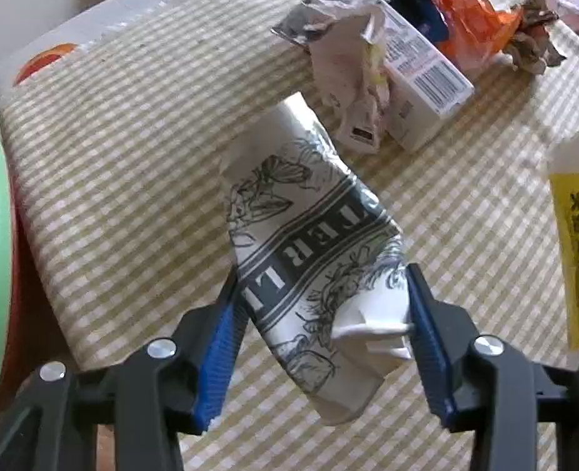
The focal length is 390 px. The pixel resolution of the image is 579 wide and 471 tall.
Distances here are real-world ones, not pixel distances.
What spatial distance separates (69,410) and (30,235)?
18.2 cm

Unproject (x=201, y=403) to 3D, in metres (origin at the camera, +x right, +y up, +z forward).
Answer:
(-0.019, -0.035, 0.074)

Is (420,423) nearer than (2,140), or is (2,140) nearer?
(420,423)

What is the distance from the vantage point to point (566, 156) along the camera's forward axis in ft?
0.46

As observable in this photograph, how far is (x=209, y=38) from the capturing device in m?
0.27

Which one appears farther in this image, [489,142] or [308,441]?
[489,142]

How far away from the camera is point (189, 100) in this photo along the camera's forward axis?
0.802ft

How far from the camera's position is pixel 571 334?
131 millimetres

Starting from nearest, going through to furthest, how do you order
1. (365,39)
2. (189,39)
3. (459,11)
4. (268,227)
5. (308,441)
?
(268,227), (365,39), (308,441), (459,11), (189,39)

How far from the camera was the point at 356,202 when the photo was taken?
10.5 cm

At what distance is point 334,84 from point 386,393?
0.17 m

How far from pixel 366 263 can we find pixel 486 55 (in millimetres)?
205

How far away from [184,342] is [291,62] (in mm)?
231

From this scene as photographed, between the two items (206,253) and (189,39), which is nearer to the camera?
(206,253)

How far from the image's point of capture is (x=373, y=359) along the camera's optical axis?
3.91 inches

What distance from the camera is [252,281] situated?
0.354 feet

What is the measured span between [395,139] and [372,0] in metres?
0.09

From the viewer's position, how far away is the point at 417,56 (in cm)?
19.6

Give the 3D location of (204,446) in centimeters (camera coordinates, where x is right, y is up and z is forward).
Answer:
(-4.5, -10.8, 17.1)

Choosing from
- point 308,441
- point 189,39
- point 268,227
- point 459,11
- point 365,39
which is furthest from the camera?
point 189,39

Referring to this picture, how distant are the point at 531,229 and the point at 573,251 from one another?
0.10m

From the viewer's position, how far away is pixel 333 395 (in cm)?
10.1

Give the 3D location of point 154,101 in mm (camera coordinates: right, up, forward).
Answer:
(-95, 89, 243)
